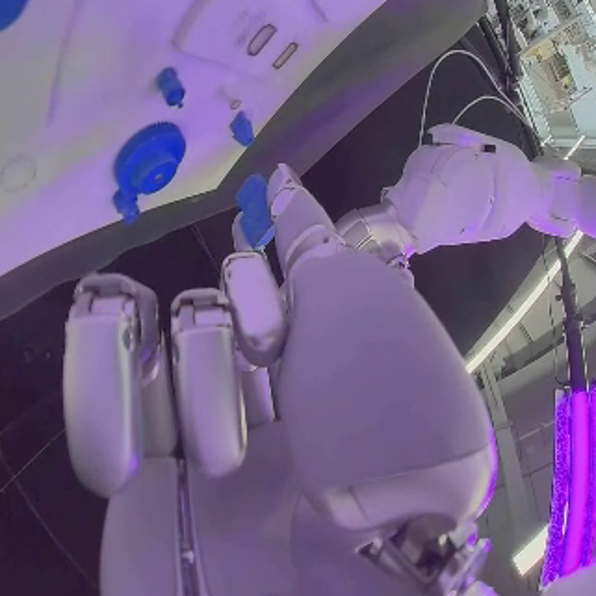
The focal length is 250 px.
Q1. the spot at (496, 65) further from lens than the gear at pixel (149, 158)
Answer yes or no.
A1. Yes

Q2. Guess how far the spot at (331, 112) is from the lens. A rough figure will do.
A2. 40 cm.

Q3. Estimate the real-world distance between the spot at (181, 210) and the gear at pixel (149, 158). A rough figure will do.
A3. ~21 cm

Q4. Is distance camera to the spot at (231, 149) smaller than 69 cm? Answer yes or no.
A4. Yes

